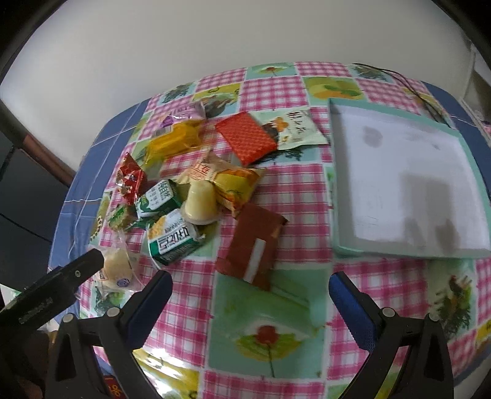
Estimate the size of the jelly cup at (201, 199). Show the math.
Physical span ≈ 4.9 cm
Edge pixels: (201, 180), (201, 225)
Apparent span = 225 − 180 = 45 px
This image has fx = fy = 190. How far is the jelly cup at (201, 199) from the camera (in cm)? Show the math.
Depth = focal length × physical span ÷ apparent span = 190 × 4.9 ÷ 45 = 20.7 cm
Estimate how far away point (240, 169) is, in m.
0.206
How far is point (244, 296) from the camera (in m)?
0.178
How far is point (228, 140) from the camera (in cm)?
26.1
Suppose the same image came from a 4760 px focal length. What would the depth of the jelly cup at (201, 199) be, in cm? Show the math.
Depth = focal length × physical span ÷ apparent span = 4760 × 4.9 ÷ 45 = 518.3 cm
